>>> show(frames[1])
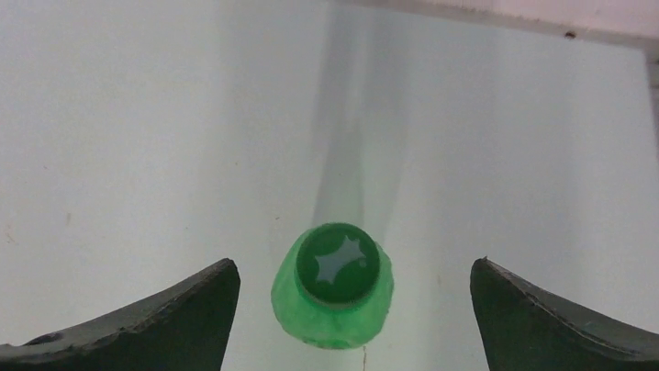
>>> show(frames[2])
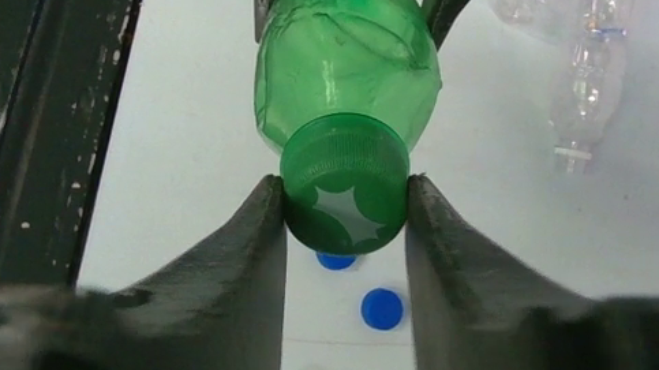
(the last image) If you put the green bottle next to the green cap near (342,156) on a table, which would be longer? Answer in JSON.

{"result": "green bottle"}

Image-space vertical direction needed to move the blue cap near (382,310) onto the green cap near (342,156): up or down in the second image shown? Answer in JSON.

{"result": "up"}

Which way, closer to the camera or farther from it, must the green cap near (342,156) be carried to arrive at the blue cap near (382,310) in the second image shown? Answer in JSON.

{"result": "farther"}

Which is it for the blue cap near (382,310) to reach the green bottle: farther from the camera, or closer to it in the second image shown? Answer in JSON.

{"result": "closer"}

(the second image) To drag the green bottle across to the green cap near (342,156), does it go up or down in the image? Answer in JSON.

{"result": "down"}

